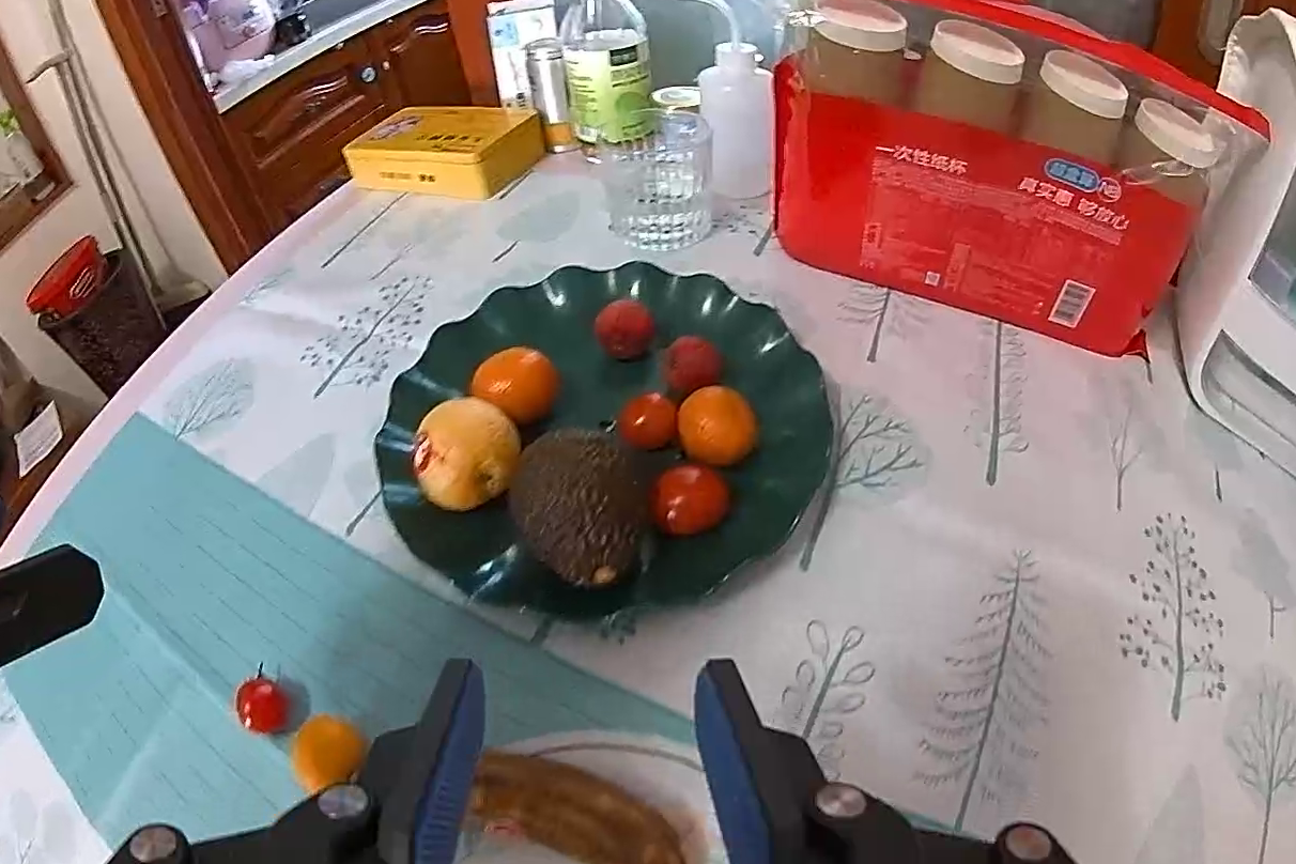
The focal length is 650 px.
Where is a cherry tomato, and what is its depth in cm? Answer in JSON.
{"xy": [690, 496], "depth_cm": 29.6}
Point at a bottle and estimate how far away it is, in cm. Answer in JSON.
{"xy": [606, 52], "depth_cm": 44.4}
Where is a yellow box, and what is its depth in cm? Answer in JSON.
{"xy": [464, 153], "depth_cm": 49.6}
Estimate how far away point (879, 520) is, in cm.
30.8
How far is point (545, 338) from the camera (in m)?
0.40
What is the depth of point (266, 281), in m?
0.51
